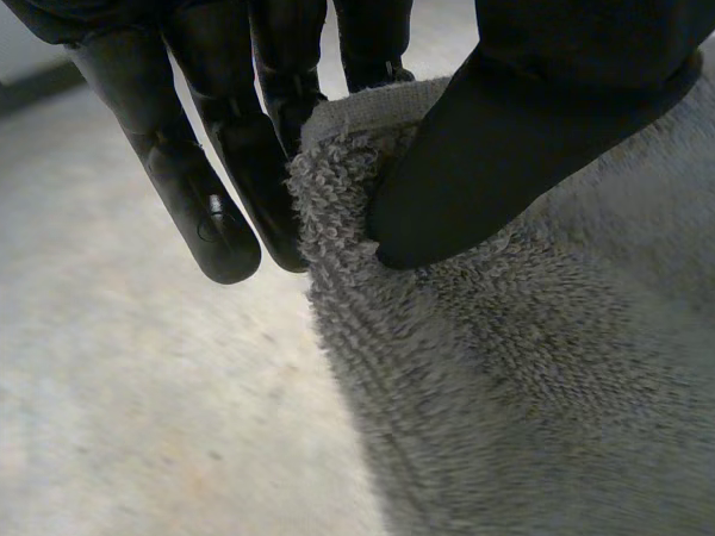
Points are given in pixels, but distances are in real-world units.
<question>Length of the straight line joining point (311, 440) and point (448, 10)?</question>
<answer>111.6 cm.</answer>
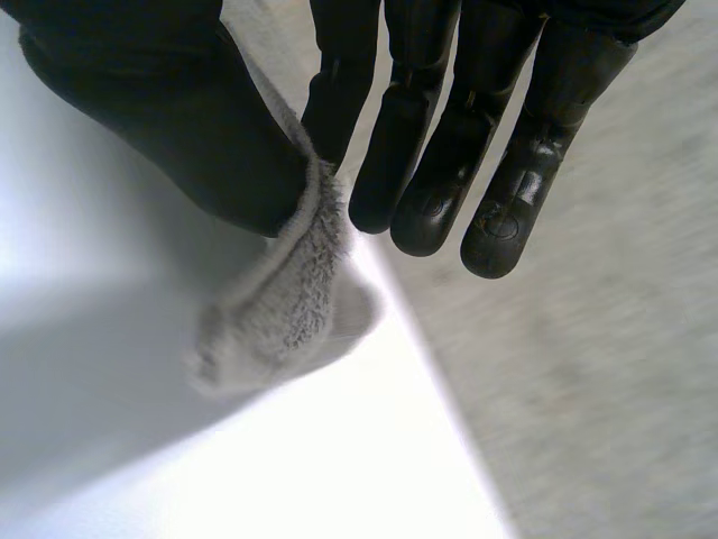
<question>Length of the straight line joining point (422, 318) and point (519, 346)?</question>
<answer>13.7 cm.</answer>
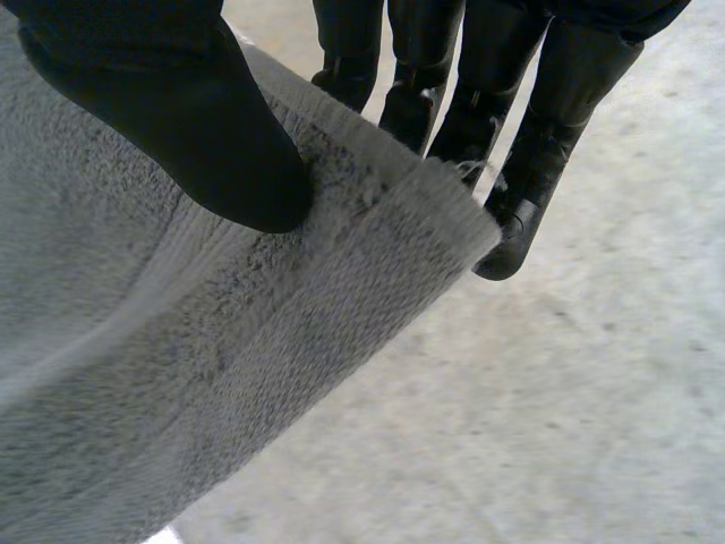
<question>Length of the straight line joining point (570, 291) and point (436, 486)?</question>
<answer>31.5 cm.</answer>
